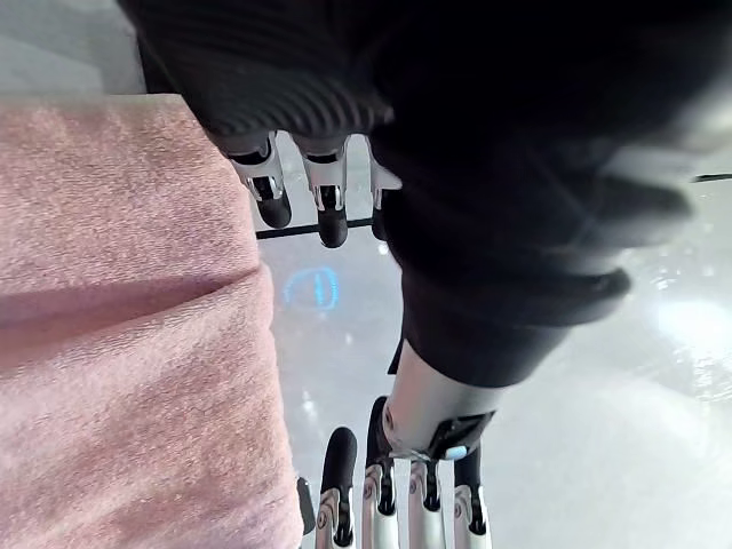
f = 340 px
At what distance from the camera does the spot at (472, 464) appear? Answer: That's 5.3in.
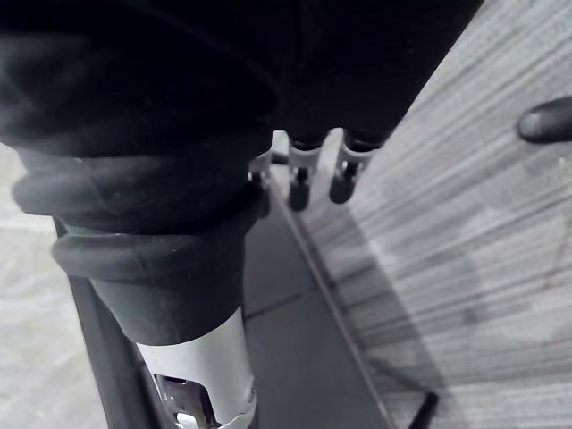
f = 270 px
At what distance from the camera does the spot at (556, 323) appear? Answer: That's 18.4in.
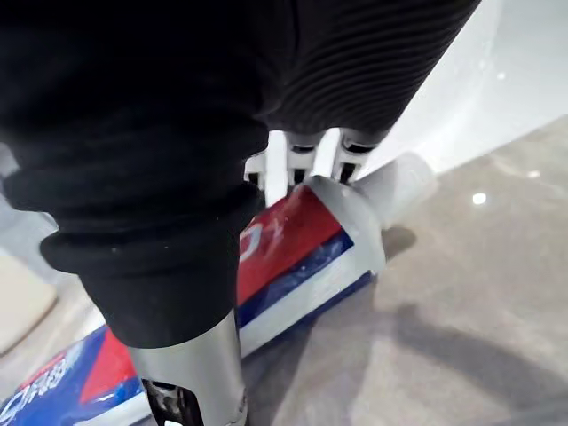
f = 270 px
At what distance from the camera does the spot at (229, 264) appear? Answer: That's 2.4in.
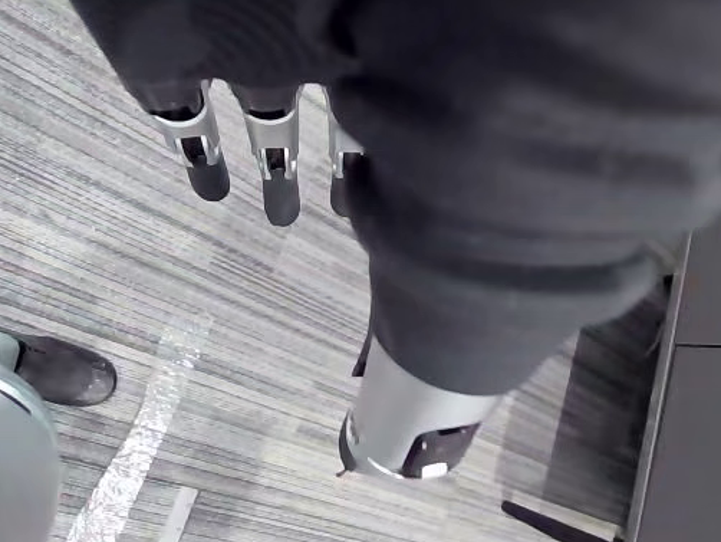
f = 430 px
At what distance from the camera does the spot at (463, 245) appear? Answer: That's 2.4in.
